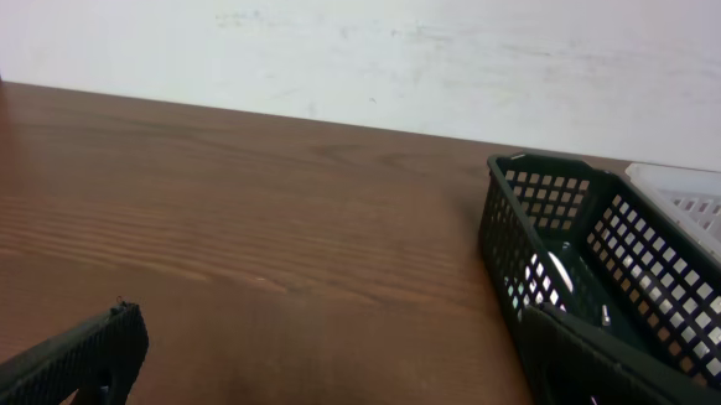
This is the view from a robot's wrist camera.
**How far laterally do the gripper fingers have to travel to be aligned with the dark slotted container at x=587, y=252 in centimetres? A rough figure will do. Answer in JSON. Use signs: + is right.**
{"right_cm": 25}

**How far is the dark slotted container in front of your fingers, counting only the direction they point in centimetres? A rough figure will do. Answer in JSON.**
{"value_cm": 25}

